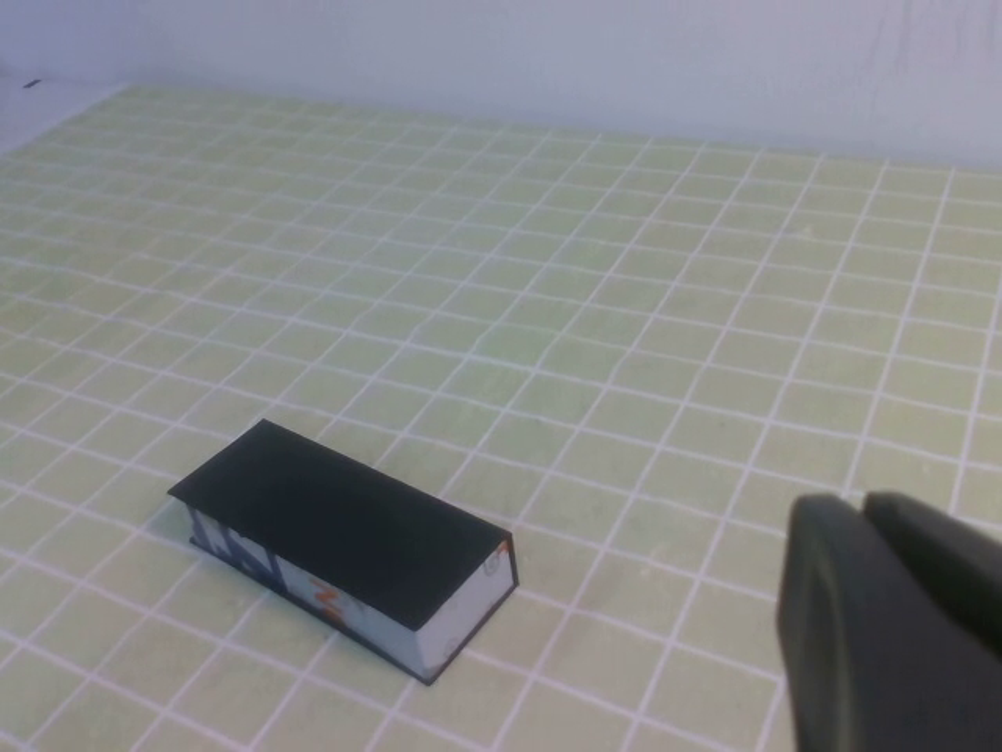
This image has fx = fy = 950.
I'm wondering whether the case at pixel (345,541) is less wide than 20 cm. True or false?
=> true
